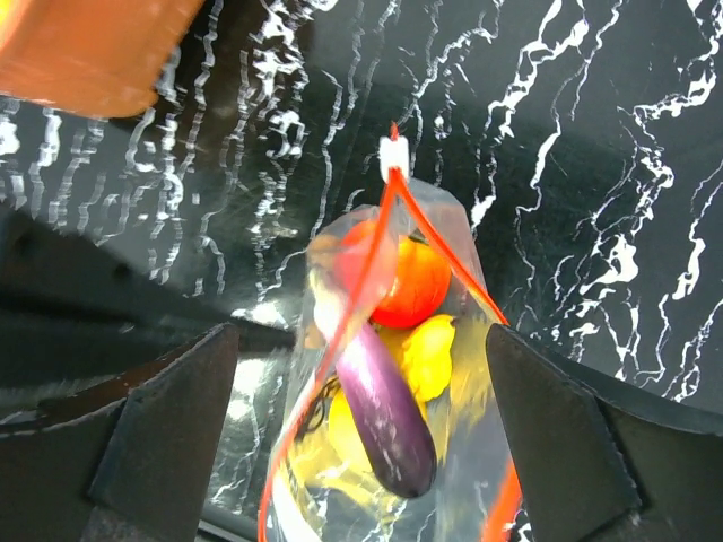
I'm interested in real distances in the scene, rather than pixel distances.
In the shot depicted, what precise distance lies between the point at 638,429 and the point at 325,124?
1.239ft

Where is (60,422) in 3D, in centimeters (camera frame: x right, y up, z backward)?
(-4.8, -2.3, -6.9)

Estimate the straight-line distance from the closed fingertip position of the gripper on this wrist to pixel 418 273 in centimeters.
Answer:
15.7

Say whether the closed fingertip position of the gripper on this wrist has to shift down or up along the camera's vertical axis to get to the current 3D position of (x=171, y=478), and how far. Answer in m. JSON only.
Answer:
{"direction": "down", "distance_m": 0.026}

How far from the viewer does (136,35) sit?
13.50 inches

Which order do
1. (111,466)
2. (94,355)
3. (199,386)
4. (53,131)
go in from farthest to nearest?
1. (53,131)
2. (94,355)
3. (199,386)
4. (111,466)

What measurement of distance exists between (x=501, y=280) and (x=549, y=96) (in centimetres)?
16.0

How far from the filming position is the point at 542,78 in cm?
36.9

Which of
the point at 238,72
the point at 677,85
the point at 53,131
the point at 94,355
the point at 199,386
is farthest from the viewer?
the point at 53,131

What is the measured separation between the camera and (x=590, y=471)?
0.08 meters

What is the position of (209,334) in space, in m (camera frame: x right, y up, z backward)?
(-0.047, -0.018, -0.132)

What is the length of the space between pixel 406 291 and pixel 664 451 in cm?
23.8

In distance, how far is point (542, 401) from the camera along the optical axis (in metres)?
0.10

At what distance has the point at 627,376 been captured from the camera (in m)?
0.38

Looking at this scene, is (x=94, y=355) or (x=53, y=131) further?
(x=53, y=131)

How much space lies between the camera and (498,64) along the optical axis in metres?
0.37

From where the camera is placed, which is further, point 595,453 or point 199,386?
point 199,386

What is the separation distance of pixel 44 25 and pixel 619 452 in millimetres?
369

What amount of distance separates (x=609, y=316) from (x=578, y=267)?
0.163ft

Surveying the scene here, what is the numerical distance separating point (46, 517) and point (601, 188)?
40.5cm

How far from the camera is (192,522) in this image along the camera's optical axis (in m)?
0.11

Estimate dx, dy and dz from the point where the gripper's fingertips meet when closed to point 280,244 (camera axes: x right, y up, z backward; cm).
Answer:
(-7.8, 4.9, -26.6)

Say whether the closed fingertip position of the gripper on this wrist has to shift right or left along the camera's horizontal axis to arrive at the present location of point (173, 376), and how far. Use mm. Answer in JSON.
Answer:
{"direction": "left", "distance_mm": 42}

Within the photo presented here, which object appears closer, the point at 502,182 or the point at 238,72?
the point at 502,182

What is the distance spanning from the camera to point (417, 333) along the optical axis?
0.30m

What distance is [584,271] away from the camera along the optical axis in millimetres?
375

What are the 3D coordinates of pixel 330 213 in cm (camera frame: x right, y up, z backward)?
(-3.2, 5.6, -40.5)
